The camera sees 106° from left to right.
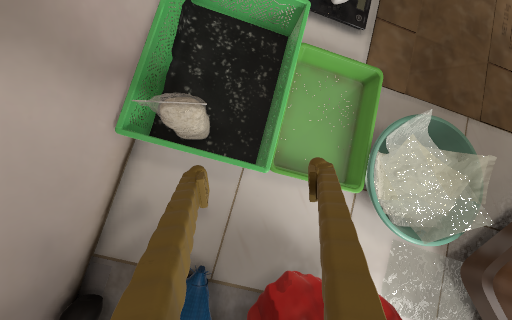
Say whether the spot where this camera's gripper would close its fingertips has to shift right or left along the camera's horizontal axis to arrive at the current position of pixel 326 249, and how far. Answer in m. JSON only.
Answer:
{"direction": "right", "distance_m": 0.031}

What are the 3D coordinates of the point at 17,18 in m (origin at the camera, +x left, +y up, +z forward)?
(0.221, 0.131, 0.180)

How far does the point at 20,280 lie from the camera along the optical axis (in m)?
0.263

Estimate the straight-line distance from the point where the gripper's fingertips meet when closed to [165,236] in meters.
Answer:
0.137

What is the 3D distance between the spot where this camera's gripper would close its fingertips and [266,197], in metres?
0.252

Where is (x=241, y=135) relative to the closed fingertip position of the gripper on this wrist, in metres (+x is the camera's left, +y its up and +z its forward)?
(0.037, 0.081, 0.240)

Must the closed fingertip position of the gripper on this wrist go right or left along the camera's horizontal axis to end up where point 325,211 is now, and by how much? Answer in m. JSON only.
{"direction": "right", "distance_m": 0.041}

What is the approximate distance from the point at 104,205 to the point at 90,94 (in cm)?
23.6

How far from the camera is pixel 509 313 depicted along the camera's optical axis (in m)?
0.422

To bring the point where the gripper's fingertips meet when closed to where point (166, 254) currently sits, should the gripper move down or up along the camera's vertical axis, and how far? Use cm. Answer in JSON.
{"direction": "down", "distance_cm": 2.4}

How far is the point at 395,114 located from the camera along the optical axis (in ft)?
1.784

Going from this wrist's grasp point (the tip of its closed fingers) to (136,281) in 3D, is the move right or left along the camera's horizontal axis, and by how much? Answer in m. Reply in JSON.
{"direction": "left", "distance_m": 0.052}

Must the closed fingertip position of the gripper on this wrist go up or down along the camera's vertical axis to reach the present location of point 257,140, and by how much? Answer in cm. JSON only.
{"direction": "up", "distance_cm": 6.9}

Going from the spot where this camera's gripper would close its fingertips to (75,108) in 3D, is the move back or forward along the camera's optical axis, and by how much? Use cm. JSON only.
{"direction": "forward", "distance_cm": 3.6}

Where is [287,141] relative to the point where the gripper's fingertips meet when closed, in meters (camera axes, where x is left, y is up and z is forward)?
(-0.077, 0.068, 0.257)

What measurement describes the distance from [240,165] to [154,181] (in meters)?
0.216

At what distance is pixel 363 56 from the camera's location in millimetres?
545

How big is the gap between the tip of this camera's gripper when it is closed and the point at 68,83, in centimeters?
26.9

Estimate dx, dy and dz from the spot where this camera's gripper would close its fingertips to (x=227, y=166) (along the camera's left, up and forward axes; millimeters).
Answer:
(71, 6, 234)

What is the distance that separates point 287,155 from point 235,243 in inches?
9.63
